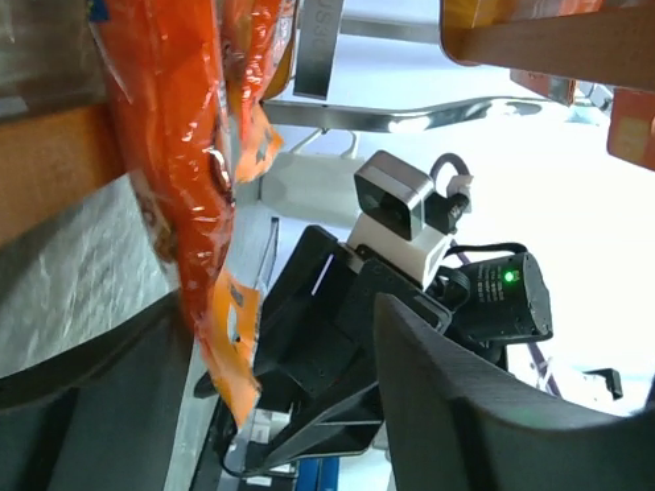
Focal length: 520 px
Question: Which is nearer to the camera, would you say: the spot at pixel x=283, y=260 or the spot at pixel x=5, y=211?
A) the spot at pixel x=5, y=211
B) the spot at pixel x=283, y=260
Answer: A

Question: Tell me which of the spot at pixel x=217, y=232 and the spot at pixel x=505, y=196 sits nearer to the lens.
A) the spot at pixel x=505, y=196
B) the spot at pixel x=217, y=232
Answer: B

Question: Guess how far the spot at pixel x=399, y=46 is from the lens.
A) 128.2 centimetres
B) 68.4 centimetres
Answer: B

Question: Give me the range from the camera to the spot at pixel x=293, y=466.
A) 91.1 centimetres
B) 198.8 centimetres
Answer: A

Question: Work out how far the spot at pixel x=645, y=269 is from the camera's viewpoint.
A) 93.8 centimetres
B) 25.4 centimetres
C) 60.7 centimetres
D) 39.3 centimetres
Answer: A

Question: Now find how far the spot at pixel x=293, y=466 is from the spot at pixel x=283, y=260.
A) 22.3 centimetres
B) 36.5 centimetres
Answer: B

